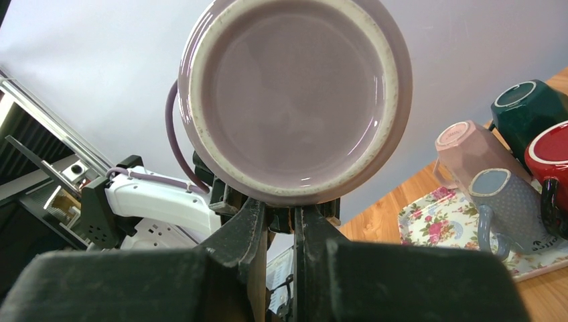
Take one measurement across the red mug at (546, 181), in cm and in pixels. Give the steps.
Physical size ≈ 10.9 cm
Edge pixels: (546, 129), (546, 227)
Size in pixels = 227 − 129 = 98 px
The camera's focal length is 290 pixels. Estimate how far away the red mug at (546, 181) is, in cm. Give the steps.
Depth = focal length × physical size ÷ size in pixels = 290 × 10.9 ÷ 98 = 32.3 cm
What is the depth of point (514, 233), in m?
0.32
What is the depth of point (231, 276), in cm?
4.7
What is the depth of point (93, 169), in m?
0.80
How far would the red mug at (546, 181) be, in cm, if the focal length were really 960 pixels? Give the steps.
Depth = focal length × physical size ÷ size in pixels = 960 × 10.9 ÷ 98 = 106.8 cm
